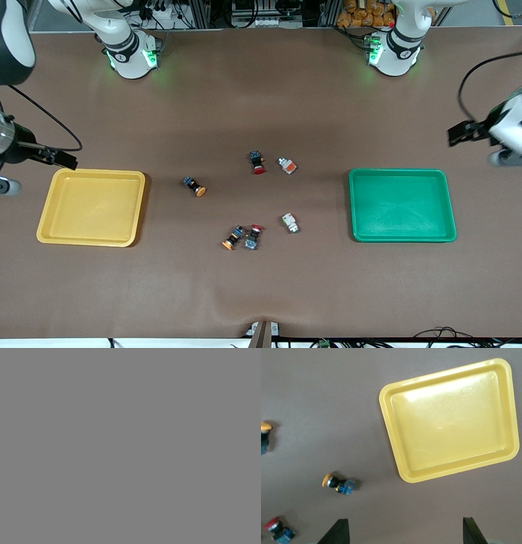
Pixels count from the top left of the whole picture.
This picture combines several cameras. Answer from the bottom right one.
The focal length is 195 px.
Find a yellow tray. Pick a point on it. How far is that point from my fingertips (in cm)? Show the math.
Where the fingertips would meet: at (406, 521), depth: about 16.4 cm
Yellow tray: at (400, 465), depth: about 51.9 cm
Forward = object depth - fingertip depth = 51.9 - 16.4 = 35.5 cm
Right of the fingertips: about -3.9 cm
Down from the fingertips: about -2.1 cm
Total distance = sqrt(forward^2 + right^2 + down^2) = sqrt(35.5^2 + (-3.9)^2 + (-2.1)^2) = 35.8 cm
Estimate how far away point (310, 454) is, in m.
0.528
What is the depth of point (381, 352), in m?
0.473
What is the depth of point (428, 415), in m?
0.514
